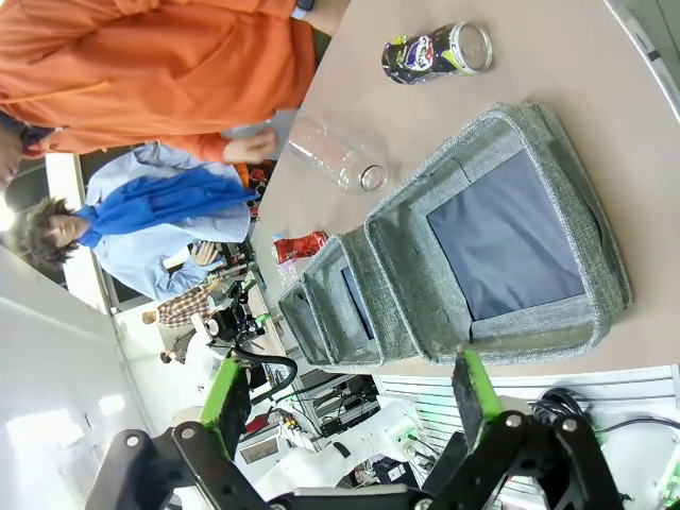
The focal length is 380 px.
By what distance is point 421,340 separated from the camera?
0.505m

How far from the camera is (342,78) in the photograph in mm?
595

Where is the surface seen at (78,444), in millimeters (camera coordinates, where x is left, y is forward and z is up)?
(2037, 2235, -1419)

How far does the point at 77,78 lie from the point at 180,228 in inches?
30.67

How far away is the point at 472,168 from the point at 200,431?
399mm

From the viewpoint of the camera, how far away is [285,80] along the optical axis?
739 millimetres

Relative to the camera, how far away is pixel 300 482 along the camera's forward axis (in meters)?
0.906

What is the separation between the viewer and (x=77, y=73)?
0.488m

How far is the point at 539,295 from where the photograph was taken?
390mm

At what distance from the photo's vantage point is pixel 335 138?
23.52 inches

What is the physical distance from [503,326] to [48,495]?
8.471ft

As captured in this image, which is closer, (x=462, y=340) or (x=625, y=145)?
(x=625, y=145)

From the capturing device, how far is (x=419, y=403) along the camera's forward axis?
1005mm

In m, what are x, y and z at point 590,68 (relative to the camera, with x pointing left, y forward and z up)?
(-0.219, 0.255, 0.170)

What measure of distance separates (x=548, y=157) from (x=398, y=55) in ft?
0.723

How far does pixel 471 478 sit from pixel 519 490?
0.790 m

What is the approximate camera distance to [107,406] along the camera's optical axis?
3357mm

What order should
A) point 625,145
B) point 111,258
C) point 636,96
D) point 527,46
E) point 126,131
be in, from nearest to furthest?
point 636,96 < point 625,145 < point 527,46 < point 126,131 < point 111,258

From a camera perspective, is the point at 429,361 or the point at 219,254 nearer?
the point at 429,361

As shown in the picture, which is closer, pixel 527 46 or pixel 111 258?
pixel 527 46

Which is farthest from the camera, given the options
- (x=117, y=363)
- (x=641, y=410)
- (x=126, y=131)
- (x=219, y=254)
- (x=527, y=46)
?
(x=117, y=363)

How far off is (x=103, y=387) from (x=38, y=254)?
321.1cm

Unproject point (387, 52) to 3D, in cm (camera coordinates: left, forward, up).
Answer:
(-5.6, 41.2, 25.1)
